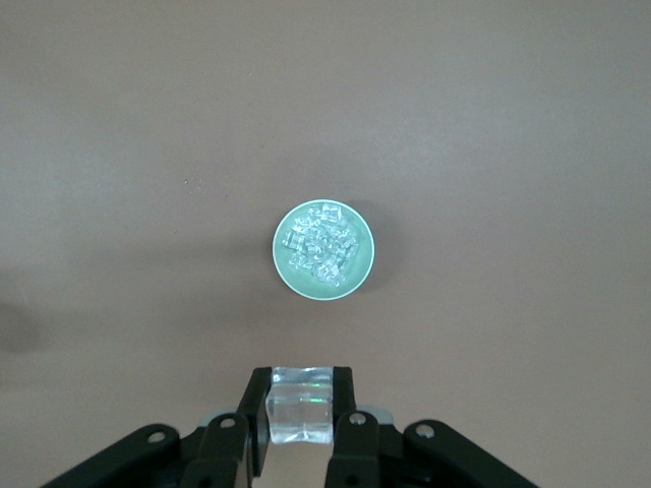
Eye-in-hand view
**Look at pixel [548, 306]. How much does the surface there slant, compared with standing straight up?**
Around 90 deg

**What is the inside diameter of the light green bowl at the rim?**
Around 12.6 centimetres

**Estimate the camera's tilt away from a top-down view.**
Around 9 deg

